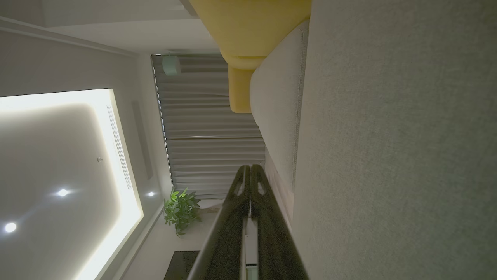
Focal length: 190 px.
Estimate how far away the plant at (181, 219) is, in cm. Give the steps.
Actual span ≈ 70.9 cm
Endpoints: (180, 194), (183, 234)
Apparent span = √((183 - 180)² + (234 - 194)²) = 40 px
Distance = focal length · actual span / apparent span = 190 · 70.9 / 40 = 336.8 cm
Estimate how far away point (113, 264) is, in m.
2.661
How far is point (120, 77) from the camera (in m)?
2.943
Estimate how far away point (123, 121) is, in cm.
302.4
